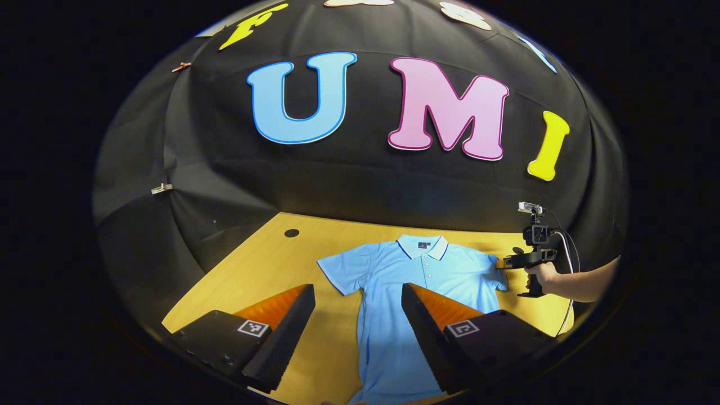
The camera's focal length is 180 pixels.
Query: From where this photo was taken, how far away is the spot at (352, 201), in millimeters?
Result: Maybe 598 mm.
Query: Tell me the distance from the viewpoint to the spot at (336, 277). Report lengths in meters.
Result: 0.416 m from the camera.
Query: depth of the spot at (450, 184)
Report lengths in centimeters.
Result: Depth: 50.0 cm.
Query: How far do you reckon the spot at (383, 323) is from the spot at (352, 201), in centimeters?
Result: Somewhere around 42.6 cm.
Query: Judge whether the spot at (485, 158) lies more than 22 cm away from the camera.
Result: yep
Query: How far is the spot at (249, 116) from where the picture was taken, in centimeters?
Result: I'd estimate 41.7 cm.
